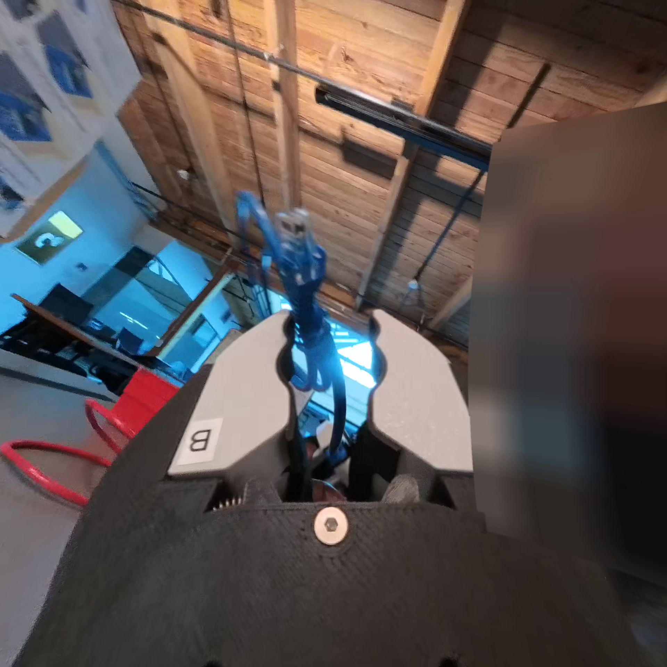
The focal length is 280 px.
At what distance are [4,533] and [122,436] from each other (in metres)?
0.352

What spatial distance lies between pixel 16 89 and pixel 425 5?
2469 millimetres

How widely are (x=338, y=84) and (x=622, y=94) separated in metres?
1.763

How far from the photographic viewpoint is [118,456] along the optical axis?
65 mm

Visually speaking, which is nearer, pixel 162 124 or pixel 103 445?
pixel 103 445

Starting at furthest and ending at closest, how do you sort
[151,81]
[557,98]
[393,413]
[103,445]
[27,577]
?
1. [151,81]
2. [557,98]
3. [103,445]
4. [27,577]
5. [393,413]

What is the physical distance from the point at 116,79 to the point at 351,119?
2.599 metres

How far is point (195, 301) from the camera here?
4.818m

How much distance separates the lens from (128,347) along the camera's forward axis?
3733 millimetres

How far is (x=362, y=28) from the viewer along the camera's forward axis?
6.612ft

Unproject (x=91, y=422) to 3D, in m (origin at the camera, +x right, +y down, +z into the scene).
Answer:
(-0.267, 0.099, 0.310)

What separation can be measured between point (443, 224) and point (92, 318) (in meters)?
5.556

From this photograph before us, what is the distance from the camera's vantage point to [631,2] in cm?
144.2

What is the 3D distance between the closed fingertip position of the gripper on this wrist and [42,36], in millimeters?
623

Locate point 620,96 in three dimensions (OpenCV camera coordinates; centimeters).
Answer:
(174.9, -144.4, 170.7)

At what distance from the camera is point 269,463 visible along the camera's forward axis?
6.8 centimetres

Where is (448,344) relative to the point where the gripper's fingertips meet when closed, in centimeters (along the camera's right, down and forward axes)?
(193.3, 19.3, 455.1)

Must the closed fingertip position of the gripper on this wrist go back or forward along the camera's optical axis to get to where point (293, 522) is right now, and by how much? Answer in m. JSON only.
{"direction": "back", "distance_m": 0.094}

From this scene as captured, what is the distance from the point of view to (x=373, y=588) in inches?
1.67

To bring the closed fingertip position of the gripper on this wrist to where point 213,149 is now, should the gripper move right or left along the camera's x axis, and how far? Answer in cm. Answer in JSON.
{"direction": "left", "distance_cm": 153.3}

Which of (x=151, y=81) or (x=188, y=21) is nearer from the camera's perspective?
(x=188, y=21)

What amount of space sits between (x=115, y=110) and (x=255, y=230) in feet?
15.360

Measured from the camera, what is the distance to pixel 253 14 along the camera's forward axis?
7.483 ft

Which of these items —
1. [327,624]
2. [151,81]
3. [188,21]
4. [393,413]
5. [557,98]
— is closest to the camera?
[327,624]

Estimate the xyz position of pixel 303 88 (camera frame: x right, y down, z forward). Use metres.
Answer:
(-0.278, -2.237, 2.557)

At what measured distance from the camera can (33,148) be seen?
0.408 metres
